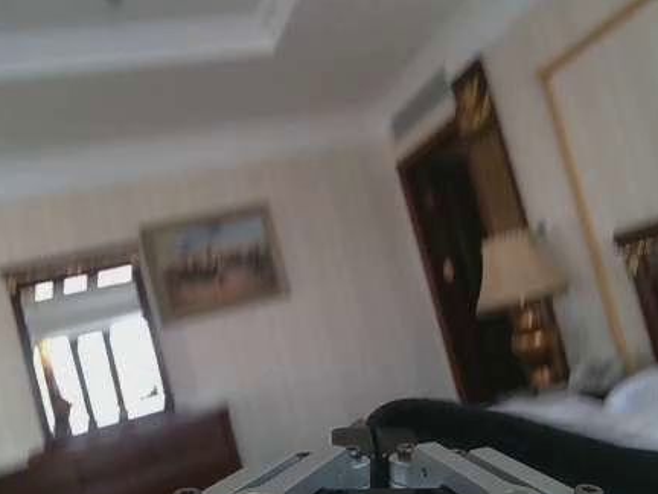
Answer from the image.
Q: how far apart the lamp at (517, 273) and point (253, 368)
Report lengths in metres.
A: About 1.7 m, straight-line.
Q: How far into the scene is the lamp at (517, 273), counting from the camera? Report lengths in metres.
A: Close to 2.7 m.
Q: Please report the distance between the lens and point (360, 124). Report lengths in metres.
A: It's roughly 4.1 m from the lens.
Q: Do you think point (235, 86) or point (599, 51) is closer to the camera?
A: The nearer one is point (599, 51).
Q: What's the range from the camera to point (32, 435)? Report lengths in metres.
A: I'd estimate 3.1 m.
